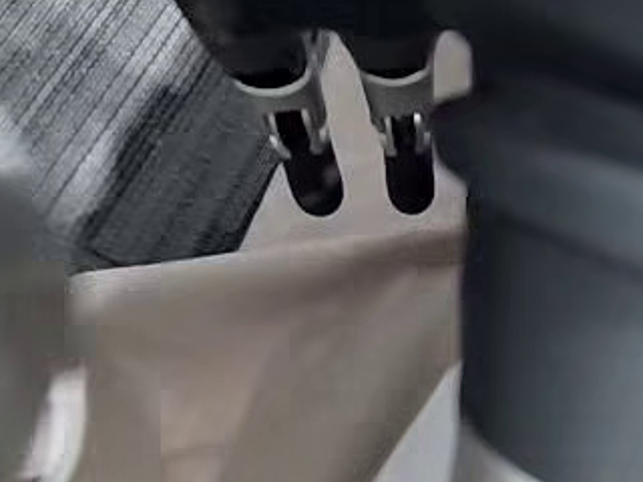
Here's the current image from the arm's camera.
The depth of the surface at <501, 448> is 2.6 in.
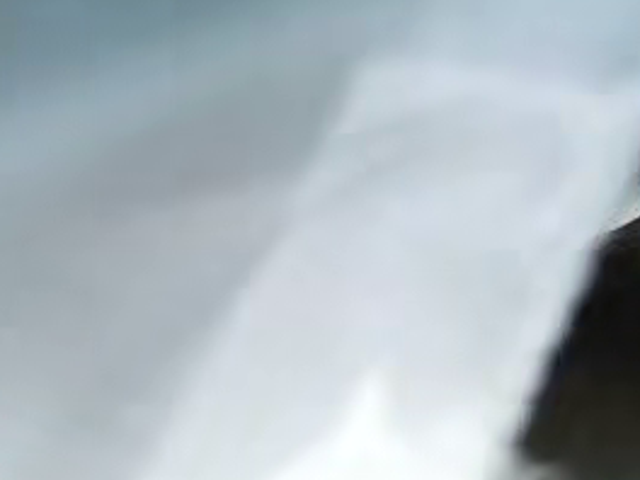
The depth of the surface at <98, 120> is 2.8 in.
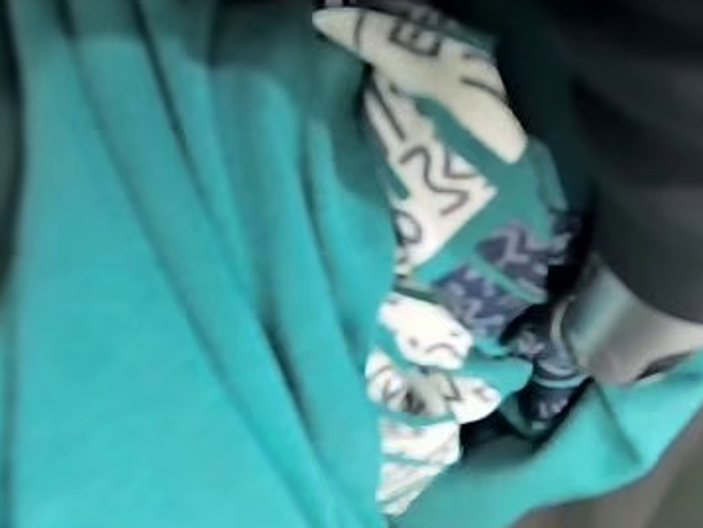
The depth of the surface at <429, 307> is 3.7 in.
